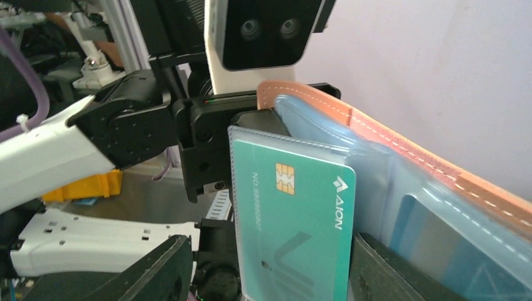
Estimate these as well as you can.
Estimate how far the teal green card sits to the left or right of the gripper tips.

0.3 inches to the right.

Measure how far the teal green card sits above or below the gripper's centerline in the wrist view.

0.2 inches up.

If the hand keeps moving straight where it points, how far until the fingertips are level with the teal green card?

Approximately 0.2 inches.

